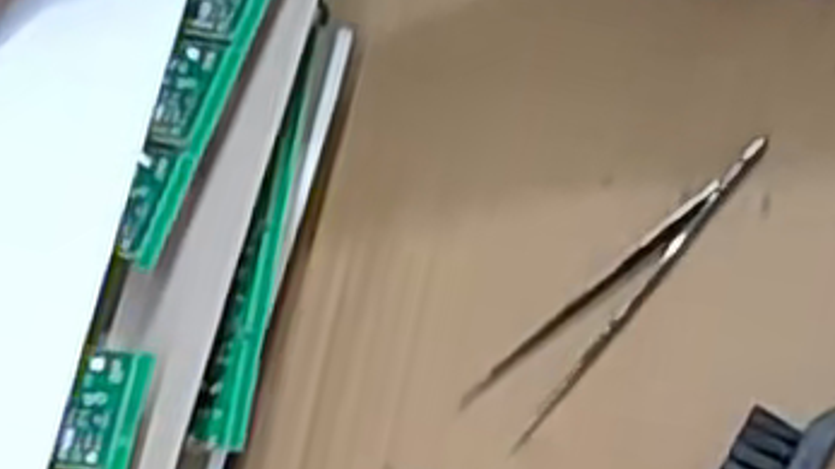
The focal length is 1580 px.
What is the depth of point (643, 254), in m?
0.480
